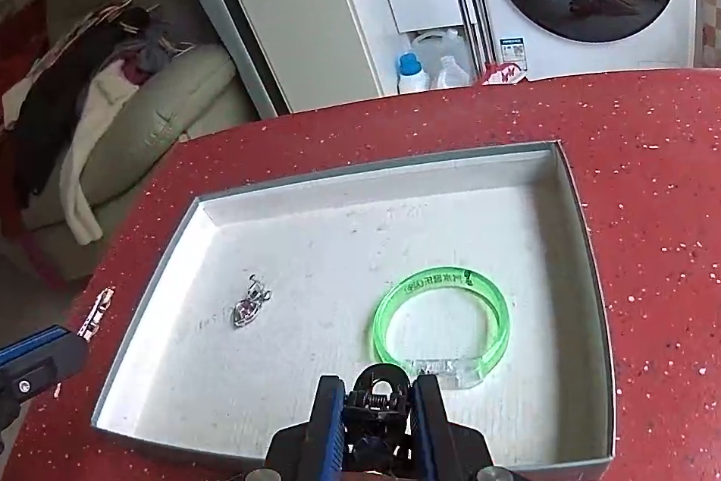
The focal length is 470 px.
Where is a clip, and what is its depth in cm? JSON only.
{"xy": [97, 312], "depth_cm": 37.7}
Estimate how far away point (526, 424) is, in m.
0.21
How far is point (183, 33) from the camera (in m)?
1.10
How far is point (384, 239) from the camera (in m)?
0.32
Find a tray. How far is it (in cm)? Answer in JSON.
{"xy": [594, 287], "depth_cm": 21.0}
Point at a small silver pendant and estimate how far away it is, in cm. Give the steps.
Pixel: (247, 306)
Edges: (237, 329), (263, 281)
Size in the image = sqrt((263 - 237)^2 + (329 - 281)^2) = 55 px
Real size ≈ 3.8 cm
Depth = focal length * real size / size in the image = 470 * 3.8 / 55 = 32.5 cm
